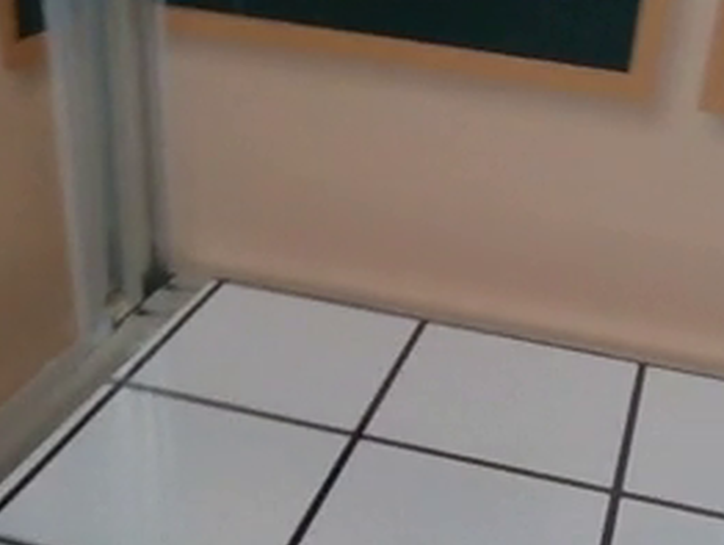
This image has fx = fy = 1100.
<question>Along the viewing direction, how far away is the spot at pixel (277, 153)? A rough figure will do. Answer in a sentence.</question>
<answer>The spot at pixel (277, 153) appears at a camera distance of 541 mm.</answer>
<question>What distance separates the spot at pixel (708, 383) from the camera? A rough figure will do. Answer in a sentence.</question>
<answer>In this image, the depth of the spot at pixel (708, 383) is roughly 462 mm.</answer>
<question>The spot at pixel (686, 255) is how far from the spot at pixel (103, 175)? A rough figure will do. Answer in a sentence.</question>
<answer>The vector from the spot at pixel (103, 175) to the spot at pixel (686, 255) has a length of 273 mm.</answer>
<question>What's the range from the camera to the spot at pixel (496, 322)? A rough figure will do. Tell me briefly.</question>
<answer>The spot at pixel (496, 322) sits 540 mm from the camera.</answer>
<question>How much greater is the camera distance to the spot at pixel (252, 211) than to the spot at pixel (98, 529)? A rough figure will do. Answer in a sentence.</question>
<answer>Compared with the spot at pixel (98, 529), the spot at pixel (252, 211) is farther from the lens by 196 mm.</answer>
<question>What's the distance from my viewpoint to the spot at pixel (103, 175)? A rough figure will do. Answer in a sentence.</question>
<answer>The estimated depth of the spot at pixel (103, 175) from the camera is 528 mm.</answer>
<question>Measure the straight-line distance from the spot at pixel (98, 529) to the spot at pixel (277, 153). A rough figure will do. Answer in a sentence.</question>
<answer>The distance separating the spot at pixel (98, 529) and the spot at pixel (277, 153) is roughly 234 mm.</answer>
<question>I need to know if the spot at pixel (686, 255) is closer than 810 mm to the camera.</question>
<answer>Yes</answer>
